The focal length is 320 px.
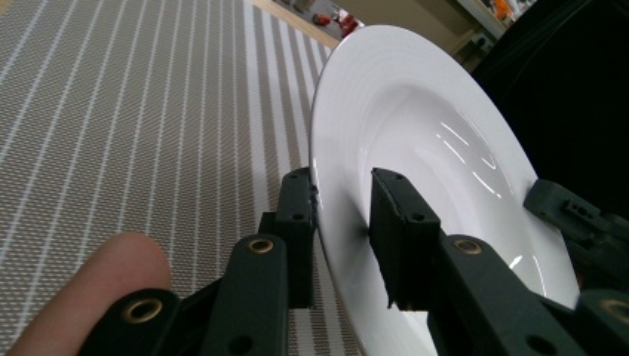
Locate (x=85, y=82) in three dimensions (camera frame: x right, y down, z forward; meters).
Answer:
(-0.134, -0.056, 0.187)

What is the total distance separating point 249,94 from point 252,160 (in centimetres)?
7.0

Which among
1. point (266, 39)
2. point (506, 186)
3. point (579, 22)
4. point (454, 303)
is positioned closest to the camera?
point (454, 303)

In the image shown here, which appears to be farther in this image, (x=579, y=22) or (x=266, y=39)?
(x=579, y=22)

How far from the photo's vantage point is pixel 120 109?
192 mm

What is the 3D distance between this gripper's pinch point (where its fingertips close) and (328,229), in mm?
24

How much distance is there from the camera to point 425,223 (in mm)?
72

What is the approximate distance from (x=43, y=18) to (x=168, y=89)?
7.7 cm

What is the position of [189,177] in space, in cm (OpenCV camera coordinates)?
(-7.7, -0.1, 19.6)

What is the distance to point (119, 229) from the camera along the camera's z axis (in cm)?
15.7

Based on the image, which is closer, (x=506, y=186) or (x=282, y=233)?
(x=282, y=233)

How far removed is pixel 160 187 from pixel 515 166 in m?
0.22

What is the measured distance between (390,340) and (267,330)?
2.08 inches

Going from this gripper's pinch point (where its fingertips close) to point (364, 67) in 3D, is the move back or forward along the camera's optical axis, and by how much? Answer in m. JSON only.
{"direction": "forward", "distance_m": 0.032}

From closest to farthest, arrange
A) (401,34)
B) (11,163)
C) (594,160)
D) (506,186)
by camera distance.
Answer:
(11,163) → (401,34) → (506,186) → (594,160)

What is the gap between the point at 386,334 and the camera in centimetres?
8.7

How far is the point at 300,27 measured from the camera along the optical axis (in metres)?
0.40

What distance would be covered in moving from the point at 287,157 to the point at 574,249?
214mm

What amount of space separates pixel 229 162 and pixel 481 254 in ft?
0.60

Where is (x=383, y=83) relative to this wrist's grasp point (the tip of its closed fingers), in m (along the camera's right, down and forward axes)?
(0.025, -0.055, 0.047)

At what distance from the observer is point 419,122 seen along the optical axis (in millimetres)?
191

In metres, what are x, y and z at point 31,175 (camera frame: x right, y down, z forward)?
(-0.130, -0.001, 0.147)

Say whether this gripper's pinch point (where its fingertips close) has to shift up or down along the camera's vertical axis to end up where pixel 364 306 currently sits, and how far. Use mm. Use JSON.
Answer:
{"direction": "down", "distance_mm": 27}

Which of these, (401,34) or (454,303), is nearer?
(454,303)

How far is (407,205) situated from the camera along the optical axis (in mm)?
79

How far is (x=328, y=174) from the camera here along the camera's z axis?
0.322 feet

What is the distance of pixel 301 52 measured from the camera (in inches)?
14.43
